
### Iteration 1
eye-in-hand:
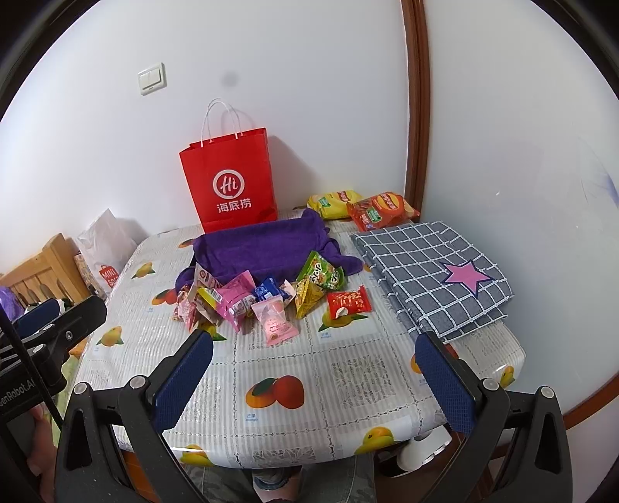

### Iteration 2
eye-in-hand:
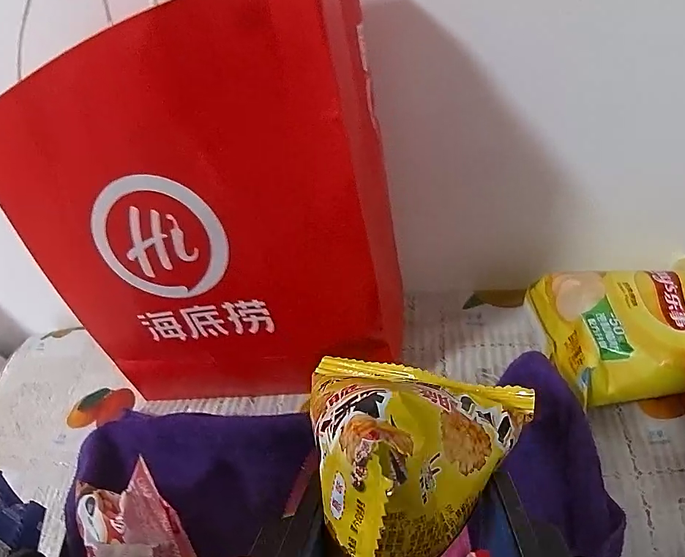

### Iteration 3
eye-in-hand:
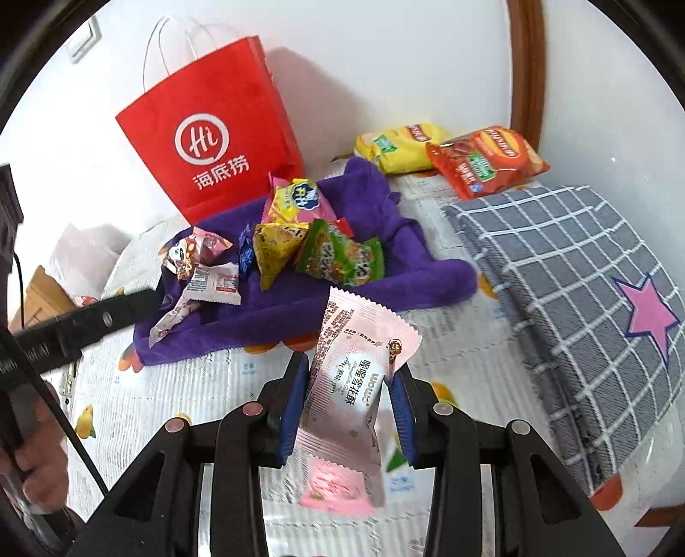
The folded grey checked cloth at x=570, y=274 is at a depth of 19 cm.
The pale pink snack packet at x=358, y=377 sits 10 cm from the camera.
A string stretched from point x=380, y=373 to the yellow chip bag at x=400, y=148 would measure 36 cm.
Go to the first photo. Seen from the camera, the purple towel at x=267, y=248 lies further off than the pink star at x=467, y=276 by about 17 cm.
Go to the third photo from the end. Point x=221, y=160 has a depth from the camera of 52 cm.
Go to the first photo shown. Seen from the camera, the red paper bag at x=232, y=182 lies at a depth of 57 cm.
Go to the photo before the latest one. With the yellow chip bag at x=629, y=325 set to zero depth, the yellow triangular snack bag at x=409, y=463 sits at -17 cm.
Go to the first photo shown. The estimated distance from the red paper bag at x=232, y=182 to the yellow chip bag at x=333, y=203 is 29 cm.
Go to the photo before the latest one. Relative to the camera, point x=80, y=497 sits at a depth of 22 cm.
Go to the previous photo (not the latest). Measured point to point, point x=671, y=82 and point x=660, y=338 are 19 cm apart.
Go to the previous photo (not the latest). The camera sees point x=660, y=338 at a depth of 24 cm.
